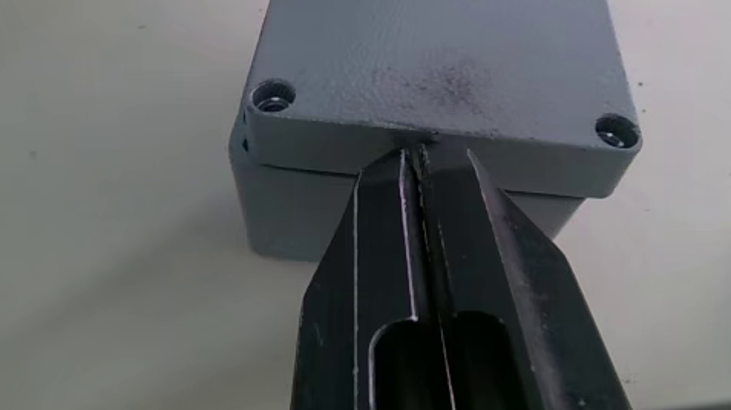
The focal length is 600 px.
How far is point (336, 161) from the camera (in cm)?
10.6
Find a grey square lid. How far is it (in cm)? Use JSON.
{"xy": [435, 17], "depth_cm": 11.6}
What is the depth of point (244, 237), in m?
0.135
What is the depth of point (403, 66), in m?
0.108
